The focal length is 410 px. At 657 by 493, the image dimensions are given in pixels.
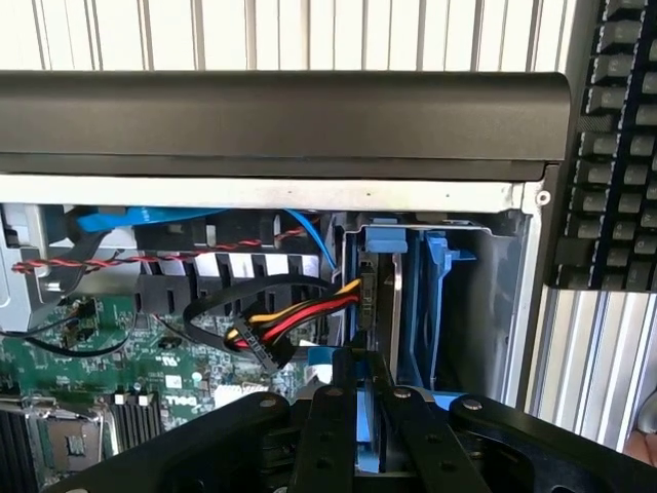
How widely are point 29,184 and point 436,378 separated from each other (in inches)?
8.25

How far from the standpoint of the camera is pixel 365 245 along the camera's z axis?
0.534ft

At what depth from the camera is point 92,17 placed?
0.981ft

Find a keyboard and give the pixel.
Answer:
(616, 153)

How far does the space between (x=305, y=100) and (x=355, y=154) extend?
0.083 ft

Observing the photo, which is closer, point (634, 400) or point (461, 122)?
point (461, 122)

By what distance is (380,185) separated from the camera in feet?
0.474

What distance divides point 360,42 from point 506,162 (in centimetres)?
20.2

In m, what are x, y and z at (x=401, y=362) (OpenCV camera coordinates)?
(0.039, 0.059, 0.214)

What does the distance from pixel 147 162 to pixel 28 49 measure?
258mm

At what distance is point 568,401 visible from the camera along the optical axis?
0.355 metres

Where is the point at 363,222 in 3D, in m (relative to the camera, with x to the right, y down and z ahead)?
(0.015, -0.012, 0.165)

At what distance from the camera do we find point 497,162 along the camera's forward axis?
0.140 meters

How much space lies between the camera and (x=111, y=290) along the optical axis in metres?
0.339

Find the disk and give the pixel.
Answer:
[370, 435]

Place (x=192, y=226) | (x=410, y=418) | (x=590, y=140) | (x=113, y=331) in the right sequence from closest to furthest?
(x=410, y=418) < (x=192, y=226) < (x=590, y=140) < (x=113, y=331)

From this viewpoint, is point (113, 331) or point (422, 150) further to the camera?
point (113, 331)

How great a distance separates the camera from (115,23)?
0.299m

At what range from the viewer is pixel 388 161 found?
0.468 ft
